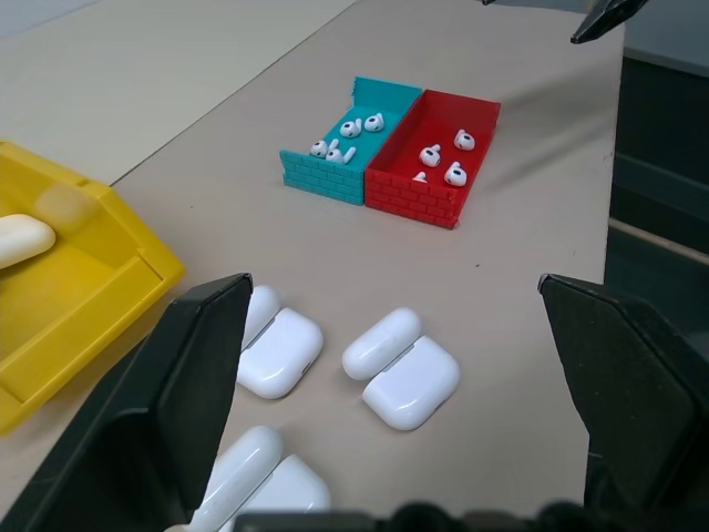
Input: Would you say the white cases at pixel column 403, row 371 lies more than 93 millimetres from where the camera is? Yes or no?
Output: Yes.
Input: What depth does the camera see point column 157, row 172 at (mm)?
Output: 361
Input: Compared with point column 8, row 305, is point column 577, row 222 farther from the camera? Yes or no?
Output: Yes.
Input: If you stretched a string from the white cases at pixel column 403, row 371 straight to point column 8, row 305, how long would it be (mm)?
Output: 240
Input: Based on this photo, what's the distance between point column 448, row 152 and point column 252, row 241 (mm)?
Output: 185
